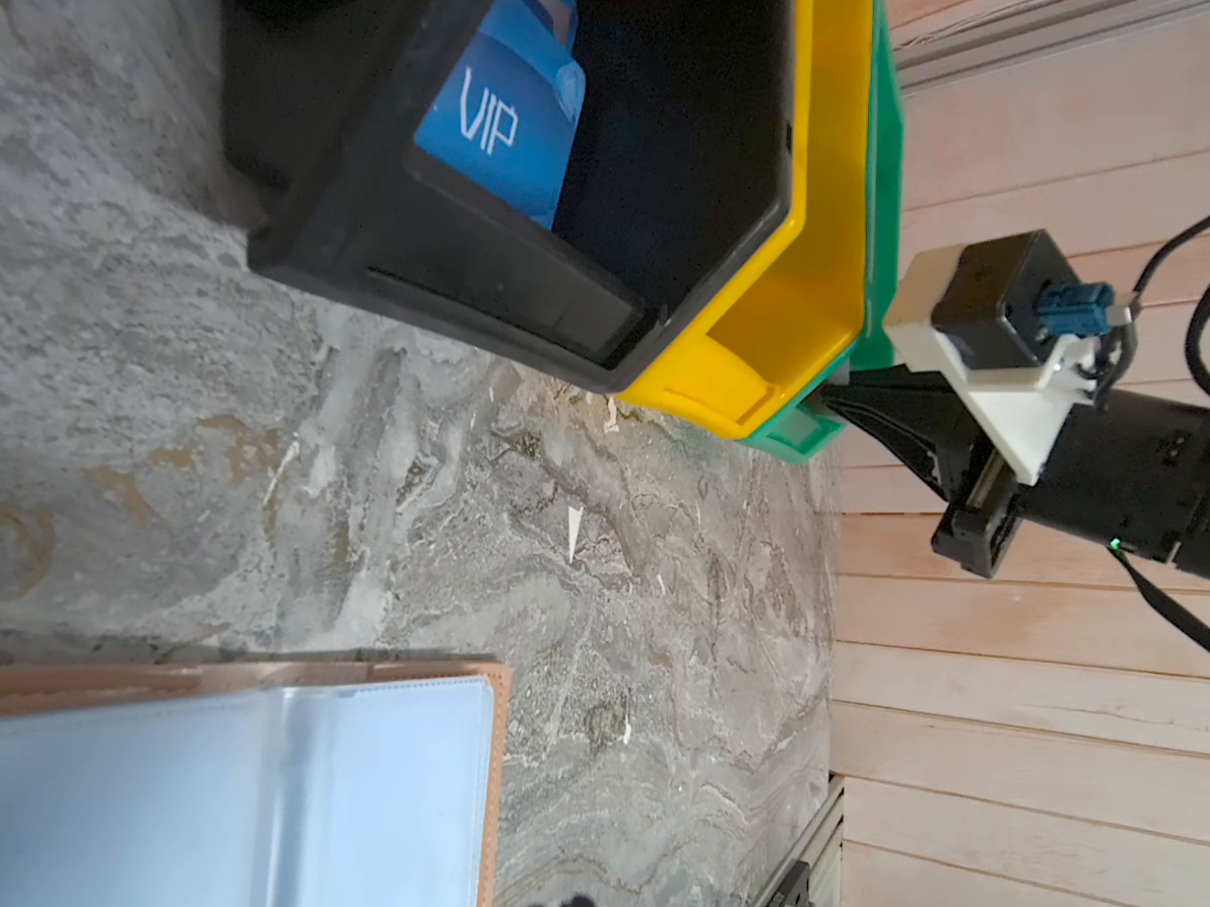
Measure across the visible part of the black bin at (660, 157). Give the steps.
Physical size ≈ 13.0 cm
Edges: (227, 157), (791, 157)
Apparent size = 791 - 227 = 564 px
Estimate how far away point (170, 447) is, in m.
0.125
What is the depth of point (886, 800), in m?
0.754
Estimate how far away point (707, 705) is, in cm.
37.2
